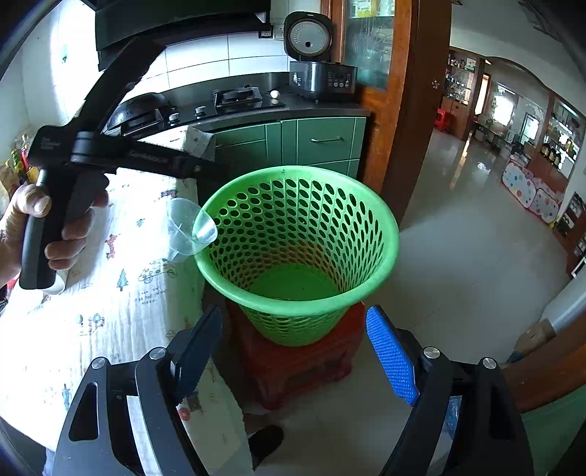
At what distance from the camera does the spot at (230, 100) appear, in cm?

78.2 cm

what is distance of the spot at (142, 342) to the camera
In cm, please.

15.2 cm

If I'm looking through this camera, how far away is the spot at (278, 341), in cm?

38.8 cm

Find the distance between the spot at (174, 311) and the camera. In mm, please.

182 mm

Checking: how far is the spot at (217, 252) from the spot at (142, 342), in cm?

17.9 cm

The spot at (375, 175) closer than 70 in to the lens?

Yes

